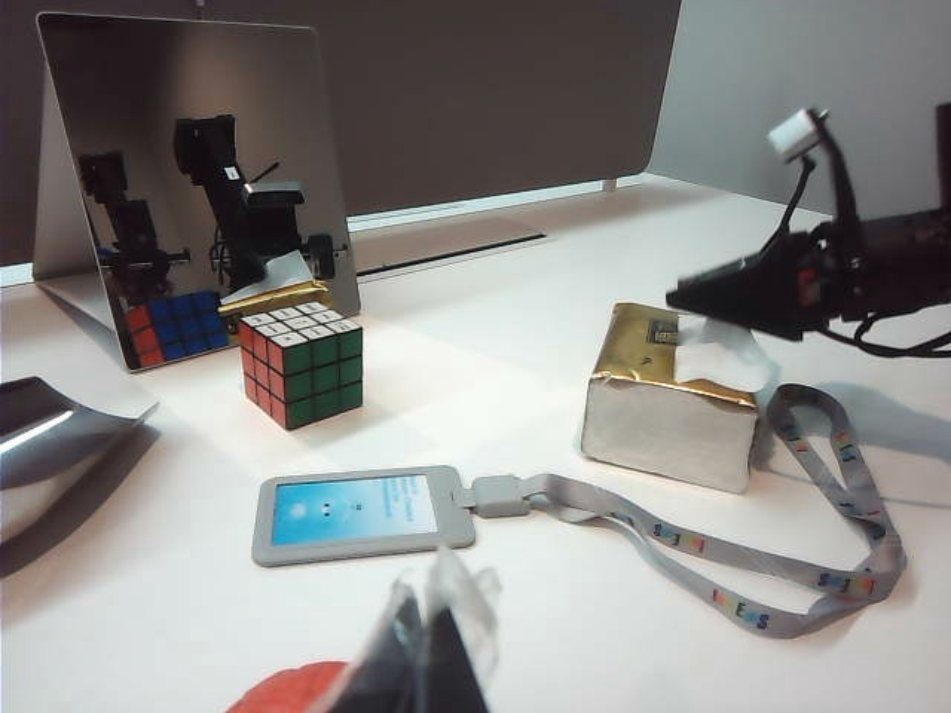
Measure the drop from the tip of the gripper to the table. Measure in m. 0.163
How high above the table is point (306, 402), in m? 0.016
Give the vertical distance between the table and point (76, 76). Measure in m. 0.190
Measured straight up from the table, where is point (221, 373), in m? 0.000
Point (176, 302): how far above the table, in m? 0.039
